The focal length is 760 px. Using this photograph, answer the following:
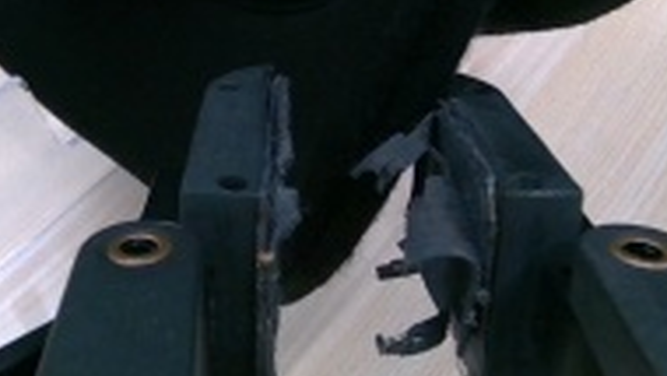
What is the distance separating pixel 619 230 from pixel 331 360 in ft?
0.566

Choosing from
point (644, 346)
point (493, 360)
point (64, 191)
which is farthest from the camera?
point (64, 191)

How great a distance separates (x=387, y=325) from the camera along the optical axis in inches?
9.78

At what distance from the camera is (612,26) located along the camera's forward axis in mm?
324

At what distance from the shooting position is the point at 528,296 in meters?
0.082

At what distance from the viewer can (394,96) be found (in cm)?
9.9

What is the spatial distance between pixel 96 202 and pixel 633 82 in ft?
0.696

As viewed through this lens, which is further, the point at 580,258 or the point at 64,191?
the point at 64,191

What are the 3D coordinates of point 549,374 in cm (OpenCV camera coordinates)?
(2.3, 1.9, 8.5)

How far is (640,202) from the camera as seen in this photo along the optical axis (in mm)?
278

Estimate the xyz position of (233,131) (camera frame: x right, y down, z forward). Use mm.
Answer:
(-12, -7, 90)

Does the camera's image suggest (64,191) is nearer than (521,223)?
No

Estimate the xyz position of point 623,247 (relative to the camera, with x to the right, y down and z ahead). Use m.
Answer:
(0.028, 0.005, 0.076)

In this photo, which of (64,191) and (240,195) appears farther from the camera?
(64,191)

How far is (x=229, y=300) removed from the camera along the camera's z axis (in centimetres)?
7.9

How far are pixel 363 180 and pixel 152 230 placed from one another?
38 millimetres

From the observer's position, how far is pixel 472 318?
3.35 inches

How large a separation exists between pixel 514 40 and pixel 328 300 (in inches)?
5.53

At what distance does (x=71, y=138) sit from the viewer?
276 millimetres

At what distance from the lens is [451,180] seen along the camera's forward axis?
9.6 centimetres

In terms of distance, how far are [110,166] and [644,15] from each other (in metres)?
0.231

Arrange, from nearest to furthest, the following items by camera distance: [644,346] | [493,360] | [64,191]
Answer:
[644,346]
[493,360]
[64,191]

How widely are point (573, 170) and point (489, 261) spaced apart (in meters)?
0.214
